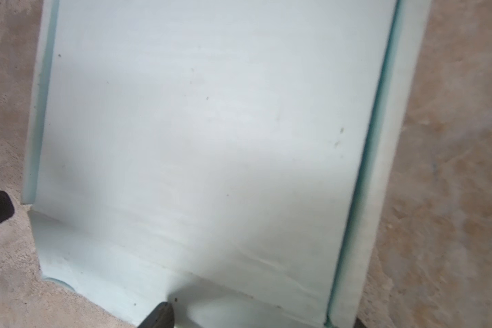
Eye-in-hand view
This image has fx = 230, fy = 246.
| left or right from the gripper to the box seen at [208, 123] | left |
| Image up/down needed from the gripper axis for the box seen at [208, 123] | up |
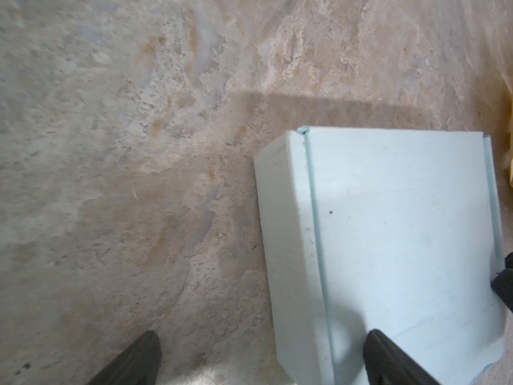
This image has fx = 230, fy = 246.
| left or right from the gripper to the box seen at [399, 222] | right |
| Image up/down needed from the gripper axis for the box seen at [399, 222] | up |
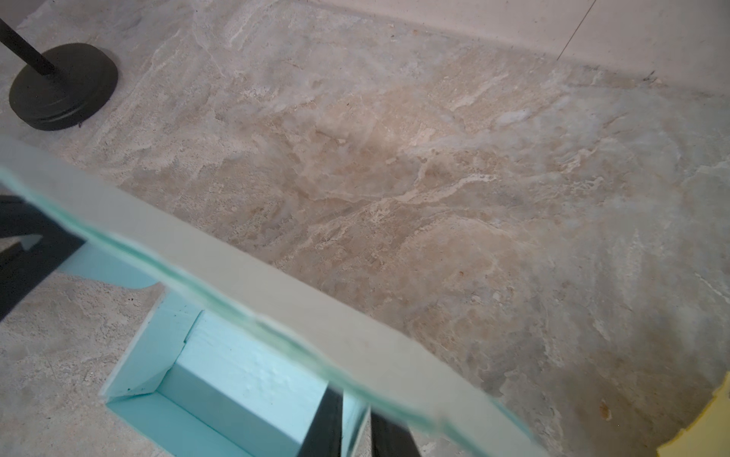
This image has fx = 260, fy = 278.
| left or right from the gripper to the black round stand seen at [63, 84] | left |
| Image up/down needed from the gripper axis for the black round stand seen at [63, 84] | up |
